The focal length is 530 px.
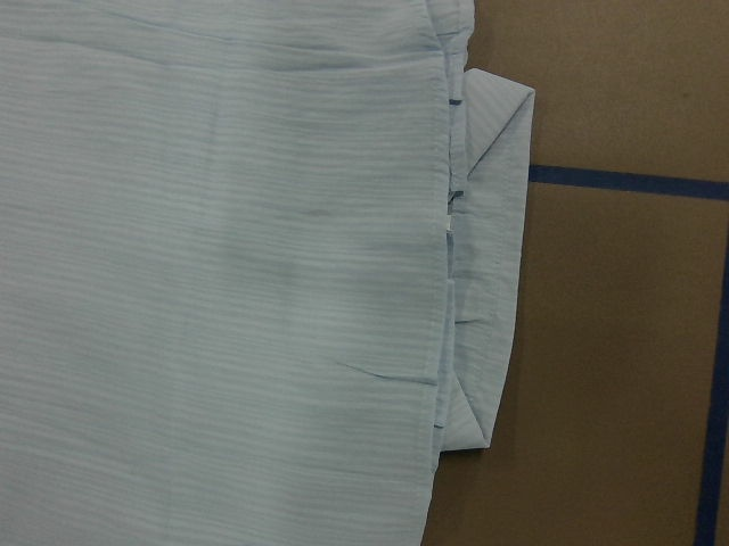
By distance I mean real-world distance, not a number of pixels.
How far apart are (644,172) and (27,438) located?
1.309ft

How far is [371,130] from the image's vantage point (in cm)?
31.3

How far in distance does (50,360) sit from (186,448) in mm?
107

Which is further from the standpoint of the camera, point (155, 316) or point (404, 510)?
point (155, 316)

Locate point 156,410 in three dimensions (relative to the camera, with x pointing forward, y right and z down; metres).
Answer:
(0.317, -0.126, 0.084)

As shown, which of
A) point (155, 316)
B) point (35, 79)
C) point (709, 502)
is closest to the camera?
point (709, 502)

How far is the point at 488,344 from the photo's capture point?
0.952 ft

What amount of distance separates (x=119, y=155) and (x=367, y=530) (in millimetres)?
274

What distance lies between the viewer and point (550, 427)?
0.284m

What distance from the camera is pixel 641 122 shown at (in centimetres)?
29.1

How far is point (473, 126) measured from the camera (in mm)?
301

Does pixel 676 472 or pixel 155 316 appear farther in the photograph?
pixel 155 316

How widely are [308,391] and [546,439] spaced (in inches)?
5.26

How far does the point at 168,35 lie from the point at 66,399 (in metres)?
0.241

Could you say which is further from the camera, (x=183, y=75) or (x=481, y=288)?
(x=183, y=75)

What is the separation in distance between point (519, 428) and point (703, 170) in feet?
0.563

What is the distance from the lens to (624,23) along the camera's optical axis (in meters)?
0.297

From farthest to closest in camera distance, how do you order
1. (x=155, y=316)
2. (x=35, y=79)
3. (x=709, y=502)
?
(x=35, y=79) → (x=155, y=316) → (x=709, y=502)

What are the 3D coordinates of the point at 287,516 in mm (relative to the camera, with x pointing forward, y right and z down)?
(298, -44, 139)

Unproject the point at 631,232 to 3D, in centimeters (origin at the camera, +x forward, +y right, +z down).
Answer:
(28.7, 14.5, -2.1)

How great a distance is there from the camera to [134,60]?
342mm

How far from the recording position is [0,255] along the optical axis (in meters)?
0.346

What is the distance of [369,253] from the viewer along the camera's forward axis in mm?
305
